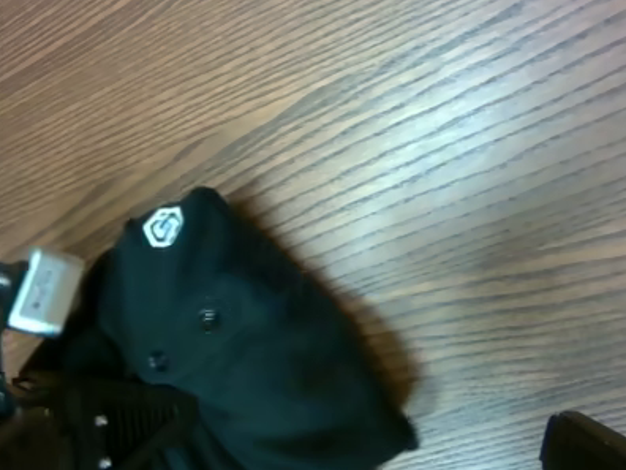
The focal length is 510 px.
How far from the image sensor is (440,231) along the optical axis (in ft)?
0.91

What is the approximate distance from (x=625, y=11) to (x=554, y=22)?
30mm

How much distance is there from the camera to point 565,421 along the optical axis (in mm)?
89

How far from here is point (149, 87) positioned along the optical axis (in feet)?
1.05

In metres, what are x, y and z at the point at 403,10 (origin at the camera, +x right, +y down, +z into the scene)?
(0.048, -0.118, 0.273)

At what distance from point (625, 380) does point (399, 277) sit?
0.12m

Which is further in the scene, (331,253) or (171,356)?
(331,253)

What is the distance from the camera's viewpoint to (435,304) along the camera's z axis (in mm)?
283

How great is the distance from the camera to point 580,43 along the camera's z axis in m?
0.25

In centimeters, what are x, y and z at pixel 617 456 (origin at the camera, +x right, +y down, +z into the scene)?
(4.4, 3.2, 7.4)

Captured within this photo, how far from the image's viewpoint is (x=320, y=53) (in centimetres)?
28.8

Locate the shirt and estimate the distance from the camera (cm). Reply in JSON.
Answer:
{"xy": [244, 361], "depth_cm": 26.4}

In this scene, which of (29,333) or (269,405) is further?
(269,405)

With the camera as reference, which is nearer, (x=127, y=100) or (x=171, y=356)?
(x=171, y=356)

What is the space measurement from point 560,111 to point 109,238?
0.914 ft

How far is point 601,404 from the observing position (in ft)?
0.86

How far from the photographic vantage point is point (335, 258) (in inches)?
11.68

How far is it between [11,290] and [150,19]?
18.3 centimetres
